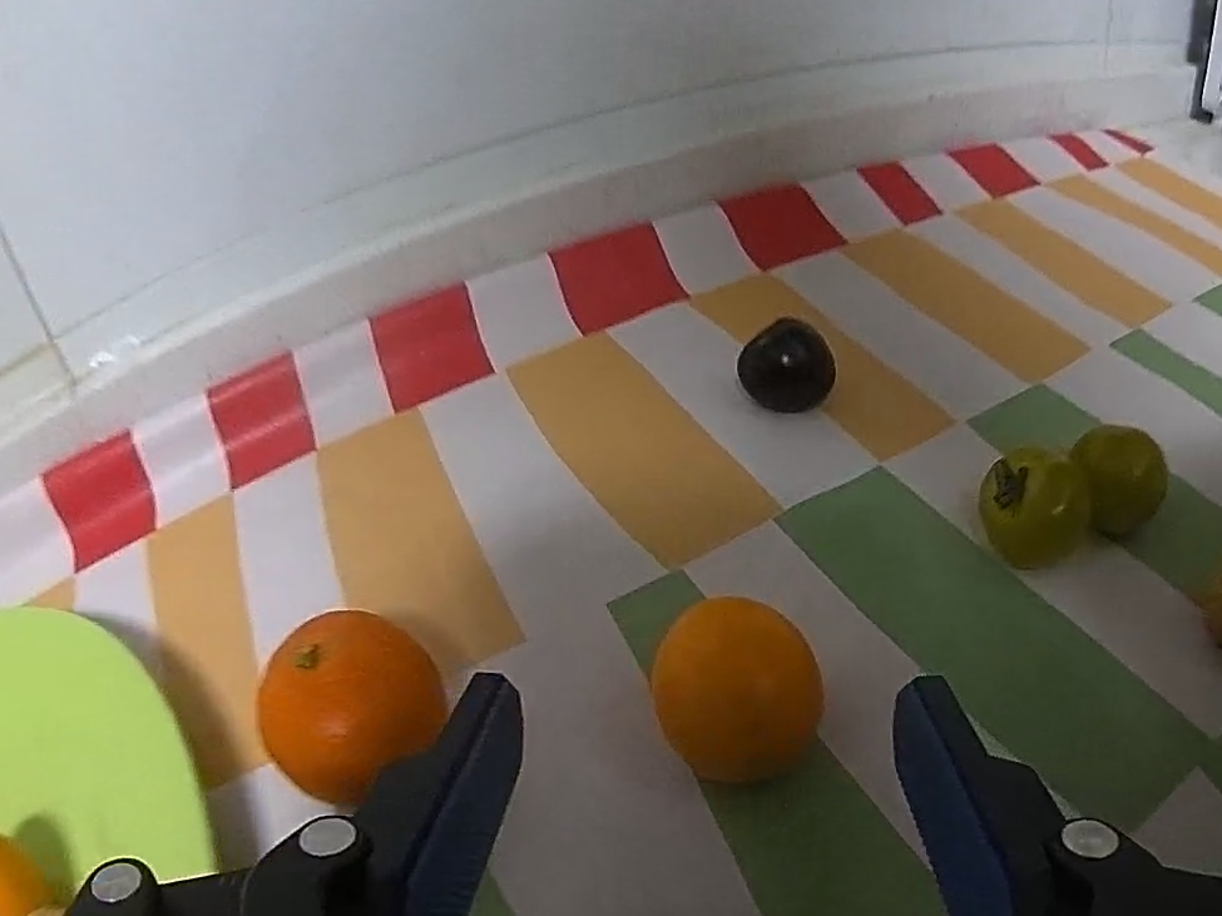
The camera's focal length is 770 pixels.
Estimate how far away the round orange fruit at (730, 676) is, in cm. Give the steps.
Real span ≈ 3.6 cm
Edge pixels: (701, 601), (772, 779)
Span in pixels = √((772 − 701)² + (779 − 601)²) = 192 px
Distance = focal length × real span ÷ span in pixels = 770 × 3.6 ÷ 192 = 14.4 cm
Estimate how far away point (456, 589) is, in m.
0.187
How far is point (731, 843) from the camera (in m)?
0.136
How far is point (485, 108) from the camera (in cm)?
24.5
